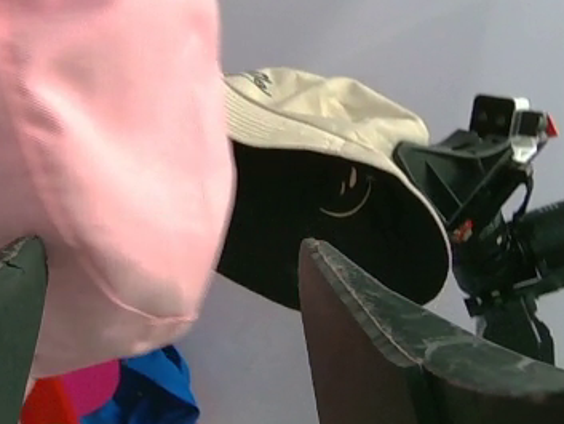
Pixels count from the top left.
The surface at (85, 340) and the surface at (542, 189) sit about 0.805 metres from each other.
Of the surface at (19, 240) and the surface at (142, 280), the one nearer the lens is the surface at (19, 240).
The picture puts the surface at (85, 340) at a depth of 0.169 metres.
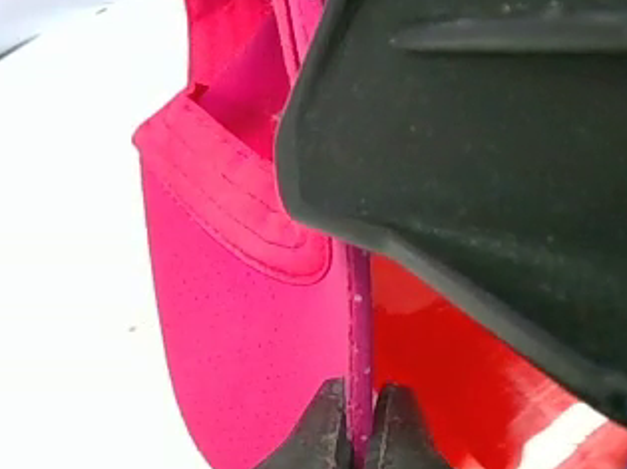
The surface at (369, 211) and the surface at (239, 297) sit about 0.155 metres from each other.
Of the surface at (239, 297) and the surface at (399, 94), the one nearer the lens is the surface at (399, 94).
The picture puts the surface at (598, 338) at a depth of 0.062 metres.
